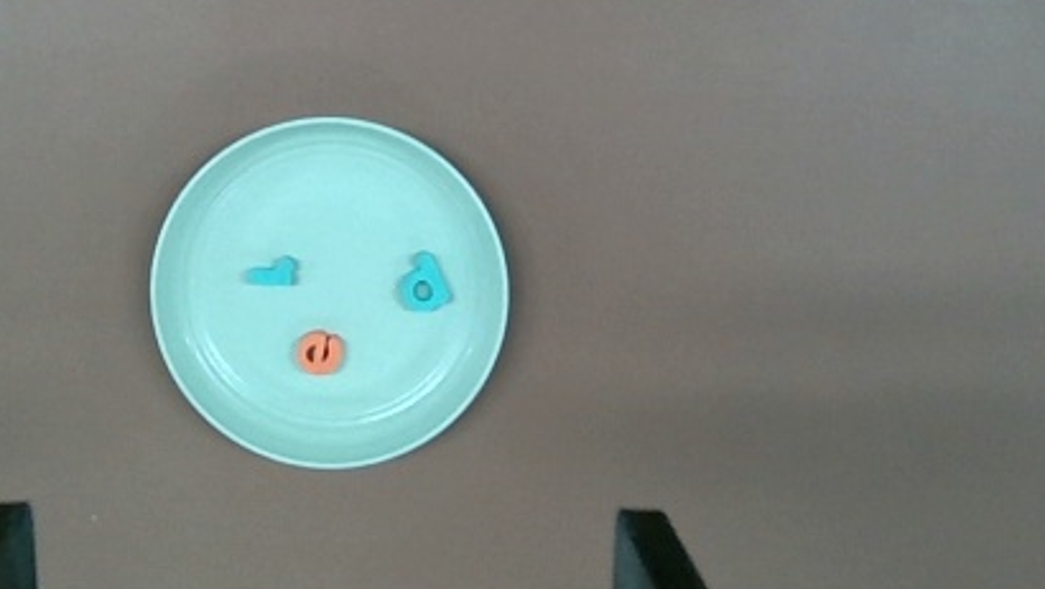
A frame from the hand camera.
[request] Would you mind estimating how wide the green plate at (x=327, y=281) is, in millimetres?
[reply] It's about 199 mm across.
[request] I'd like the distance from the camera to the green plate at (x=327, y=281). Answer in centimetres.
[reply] I'd estimate 56.6 cm.
